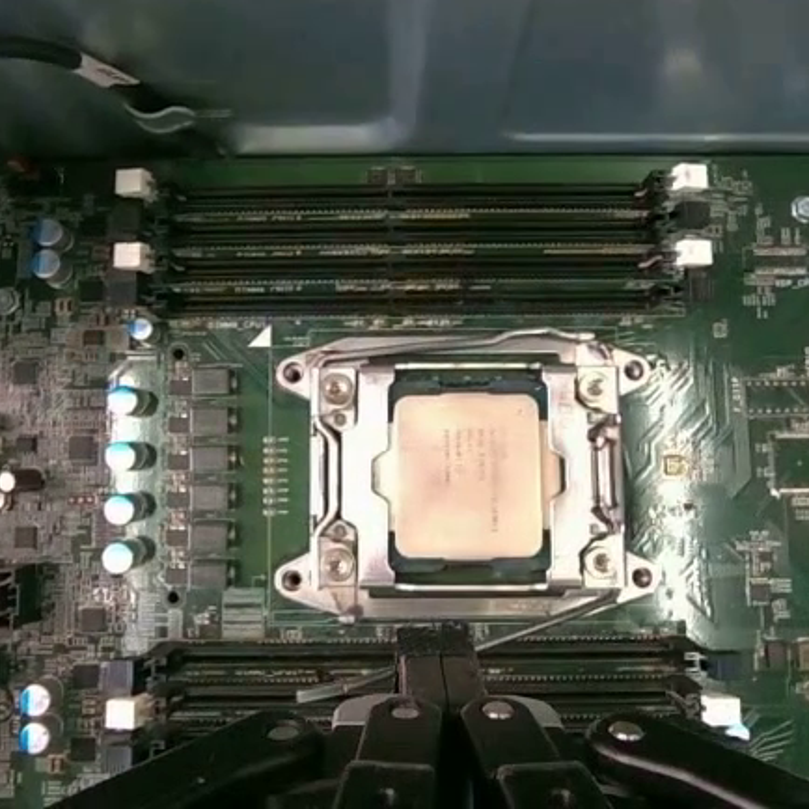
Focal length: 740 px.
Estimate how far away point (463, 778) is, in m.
0.108
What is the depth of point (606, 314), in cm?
20.6
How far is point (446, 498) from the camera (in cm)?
19.3
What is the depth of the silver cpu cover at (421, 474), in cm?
19.7
